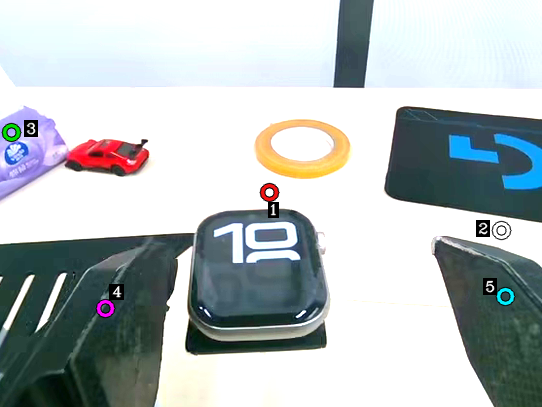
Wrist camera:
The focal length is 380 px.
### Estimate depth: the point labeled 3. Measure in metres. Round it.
0.41

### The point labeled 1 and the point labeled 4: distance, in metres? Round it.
0.35

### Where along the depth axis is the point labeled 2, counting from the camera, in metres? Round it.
0.35

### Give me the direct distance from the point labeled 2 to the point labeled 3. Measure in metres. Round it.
0.51

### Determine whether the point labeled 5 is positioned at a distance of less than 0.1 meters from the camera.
Yes.

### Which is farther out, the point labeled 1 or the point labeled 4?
point labeled 1

